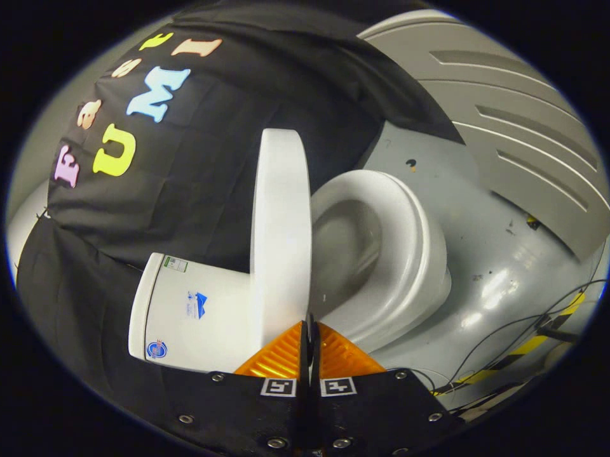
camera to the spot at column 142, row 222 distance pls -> It's roughly 88.2cm from the lens.
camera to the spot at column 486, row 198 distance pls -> It's roughly 39.5cm from the lens.
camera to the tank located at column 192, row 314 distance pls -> It's roughly 37.6cm from the lens.
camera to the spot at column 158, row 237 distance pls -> It's roughly 94.4cm from the lens.
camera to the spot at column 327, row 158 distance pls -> It's roughly 103.1cm from the lens.
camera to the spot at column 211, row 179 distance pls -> It's roughly 93.4cm from the lens.
